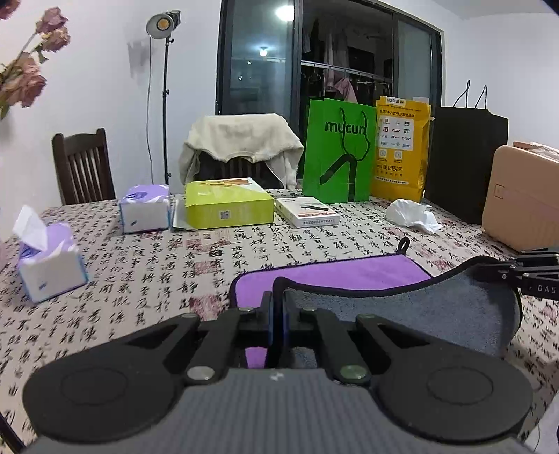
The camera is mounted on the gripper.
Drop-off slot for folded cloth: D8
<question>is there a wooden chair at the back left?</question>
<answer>Yes, there's a dark wooden chair there.</answer>
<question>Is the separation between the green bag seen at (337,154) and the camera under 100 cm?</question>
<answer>Yep</answer>
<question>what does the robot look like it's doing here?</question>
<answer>It seems to be handling or folding a grey cloth on the table.</answer>
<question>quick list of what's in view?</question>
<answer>grey cloth, purple cloth, tissue packs, boxes, bags, chairs, patterned tablecloth, lamp, flowers</answer>
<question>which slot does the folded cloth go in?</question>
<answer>The folded cloth goes in slot D8.</answer>
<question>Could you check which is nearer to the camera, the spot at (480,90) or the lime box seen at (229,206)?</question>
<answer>The lime box seen at (229,206)</answer>
